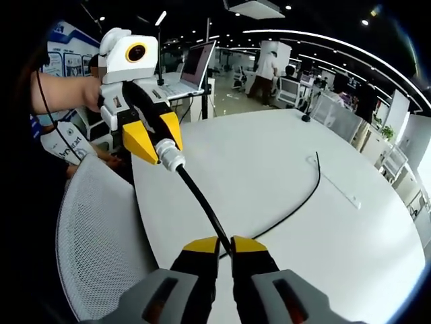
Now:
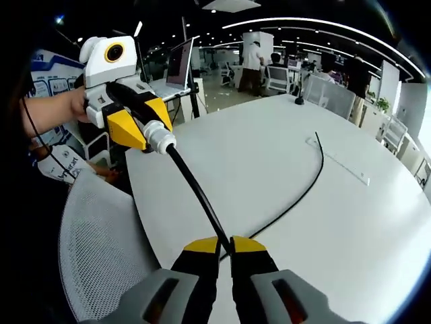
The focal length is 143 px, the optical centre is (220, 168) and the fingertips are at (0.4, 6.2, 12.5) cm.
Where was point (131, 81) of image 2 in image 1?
[148, 84]
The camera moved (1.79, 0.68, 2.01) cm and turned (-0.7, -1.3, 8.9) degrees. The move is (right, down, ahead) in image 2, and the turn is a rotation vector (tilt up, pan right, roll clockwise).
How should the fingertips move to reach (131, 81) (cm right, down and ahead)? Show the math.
Same point in image 1: (148, 84)
Lens distortion: too large to triangulate
Depth ≈ 13.7 cm
Right of the camera ≈ -11.9 cm
Down from the camera ≈ -11.6 cm
Offset = (right, down, depth) - fingertips = (-11.9, -11.6, 13.7) - (0.4, 6.2, 12.5) = (-12.3, -17.8, 1.2) cm
Would the fingertips close on that exact spot? no
